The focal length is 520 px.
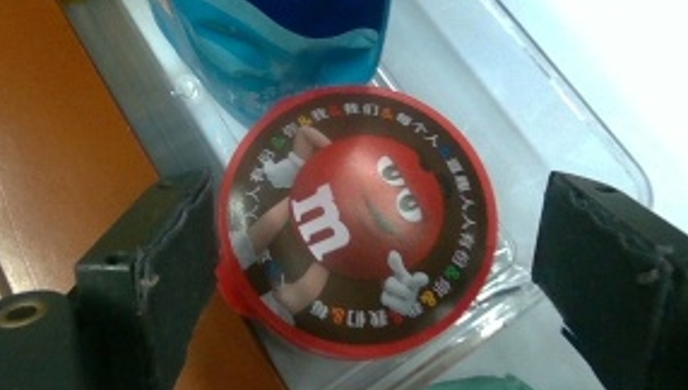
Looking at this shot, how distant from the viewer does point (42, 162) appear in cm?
13.2

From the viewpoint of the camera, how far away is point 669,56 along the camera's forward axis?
0.24 m

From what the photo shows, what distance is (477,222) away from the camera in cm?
12.1

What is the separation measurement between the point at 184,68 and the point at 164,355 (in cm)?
16.3

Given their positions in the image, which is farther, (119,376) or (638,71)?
(638,71)

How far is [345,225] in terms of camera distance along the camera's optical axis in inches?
4.62

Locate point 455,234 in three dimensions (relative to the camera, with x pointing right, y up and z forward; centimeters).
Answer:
(2.5, -0.9, 12.0)

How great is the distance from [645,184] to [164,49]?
0.21 m

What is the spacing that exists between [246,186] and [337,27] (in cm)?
4.3

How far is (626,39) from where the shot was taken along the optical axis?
0.801 feet

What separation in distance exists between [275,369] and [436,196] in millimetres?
56

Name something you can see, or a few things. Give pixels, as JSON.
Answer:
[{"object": "clear tray", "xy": [588, 143]}]

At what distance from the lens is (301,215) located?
118 mm

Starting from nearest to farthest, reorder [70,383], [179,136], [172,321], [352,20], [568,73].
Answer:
1. [70,383]
2. [172,321]
3. [352,20]
4. [179,136]
5. [568,73]

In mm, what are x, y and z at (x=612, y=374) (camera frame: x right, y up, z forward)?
(39, -26, 77)

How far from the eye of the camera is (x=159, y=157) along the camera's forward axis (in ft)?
0.65

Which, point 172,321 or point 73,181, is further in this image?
point 73,181

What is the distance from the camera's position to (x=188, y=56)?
19.2 cm
